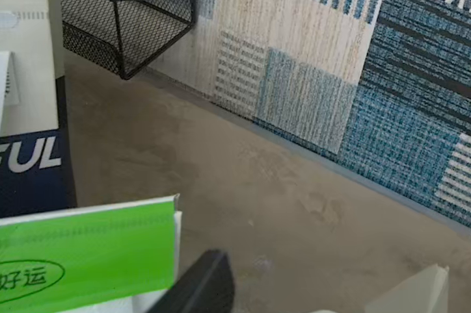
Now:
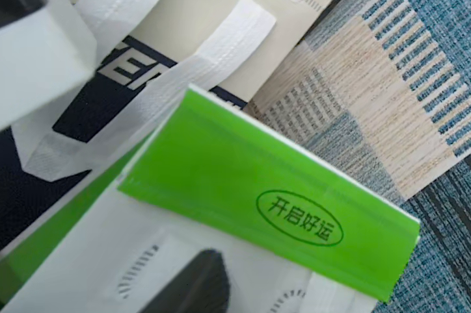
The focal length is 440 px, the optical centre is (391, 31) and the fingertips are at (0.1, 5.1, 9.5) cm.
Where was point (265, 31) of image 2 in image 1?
[2, 68]
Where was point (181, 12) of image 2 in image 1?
out of view
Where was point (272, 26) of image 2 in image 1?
[9, 59]
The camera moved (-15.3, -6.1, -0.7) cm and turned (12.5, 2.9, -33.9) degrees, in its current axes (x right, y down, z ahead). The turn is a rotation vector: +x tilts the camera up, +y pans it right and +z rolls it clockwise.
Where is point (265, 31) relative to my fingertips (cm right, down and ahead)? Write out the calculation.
In image 1: (2, 68)
Lens distortion: small
Without the rotation = (2, 68) rotated by (-12.5, -2.9, 33.9) degrees = (-12, -76)
Shift in x = -12 - 265 = -277 px
Pixels from centre = -12 - 391 = -403 px
Depth = (focal length * move right - pixels from centre * move ahead) / shift = (440 * (-15.3) - (-403) * (-0.7)) / (-277) = (-6732 - 282.1) / (-277) = -7014.1 / (-277) = 25.3 cm
Right of the camera = (x - centre x) * depth / focal length = (265 - 391) * 25.3 / 440 = -7.2 cm
Down from the camera = (y - centre y) * depth / focal length = (31 - 31) * 25.3 / 440 = 0.0 cm
Offset = (right, down, depth) - fingertips = (-7.2, 0.0, 25.3) - (0.1, 5.1, 9.5) = (-7.3, -5.1, 15.8) cm
Between the fingers? no
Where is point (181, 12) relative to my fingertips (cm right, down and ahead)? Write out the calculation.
In image 1: out of view, so can't triangulate
Estimated depth ~ 23.4 cm
Right of the camera = (x - centre x) * depth / focal length = (181 - 391) * 23.4 / 440 = -11.2 cm
Down from the camera = (y - centre y) * depth / focal length = (12 - 31) * 23.4 / 440 = -1.0 cm
Offset = (right, down, depth) - fingertips = (-11.2, -1.0, 23.4) - (0.1, 5.1, 9.5) = (-11.3, -6.1, 13.9) cm
Between the fingers? no
